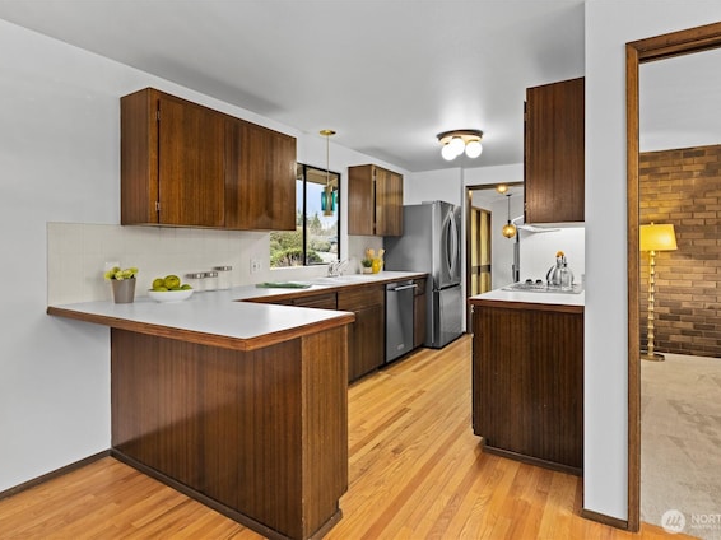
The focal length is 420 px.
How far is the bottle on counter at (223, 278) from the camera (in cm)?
322.5
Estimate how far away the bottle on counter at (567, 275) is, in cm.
327.9
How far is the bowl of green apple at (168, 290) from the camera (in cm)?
250.4
